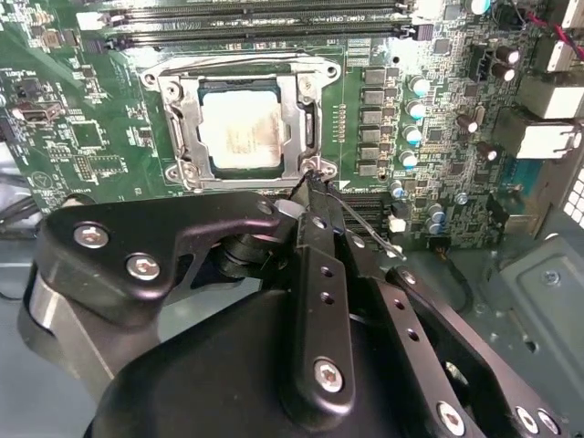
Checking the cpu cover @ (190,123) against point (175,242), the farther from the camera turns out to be the cpu cover @ (190,123).
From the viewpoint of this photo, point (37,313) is 0.070 m away.
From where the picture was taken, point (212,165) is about 0.209 m away.
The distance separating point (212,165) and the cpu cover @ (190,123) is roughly 0.027 m.
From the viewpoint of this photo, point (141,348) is 0.065 m away.
